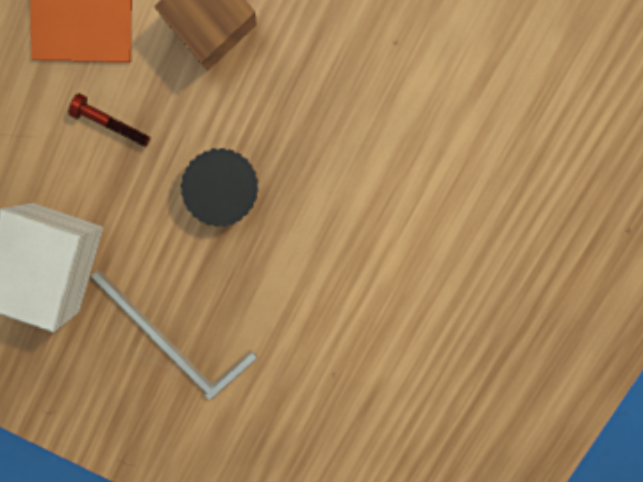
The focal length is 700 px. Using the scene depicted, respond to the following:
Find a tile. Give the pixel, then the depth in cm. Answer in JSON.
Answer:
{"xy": [81, 6], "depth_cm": 31.9}

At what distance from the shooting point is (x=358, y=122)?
0.337 meters

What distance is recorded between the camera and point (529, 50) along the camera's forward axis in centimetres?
34.0

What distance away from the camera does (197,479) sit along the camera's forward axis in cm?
35.1

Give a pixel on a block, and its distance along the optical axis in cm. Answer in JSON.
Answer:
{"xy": [38, 265], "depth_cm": 28.9}

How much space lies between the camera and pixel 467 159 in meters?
0.343

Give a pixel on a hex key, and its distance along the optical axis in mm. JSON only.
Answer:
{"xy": [170, 347], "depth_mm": 337}

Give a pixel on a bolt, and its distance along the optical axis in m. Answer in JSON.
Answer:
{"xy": [106, 120], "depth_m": 0.320}

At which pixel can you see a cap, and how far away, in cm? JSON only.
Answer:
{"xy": [218, 186], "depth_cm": 31.9}

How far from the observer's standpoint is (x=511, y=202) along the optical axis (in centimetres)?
34.7

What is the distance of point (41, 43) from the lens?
319mm

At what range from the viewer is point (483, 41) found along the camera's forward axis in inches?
13.30
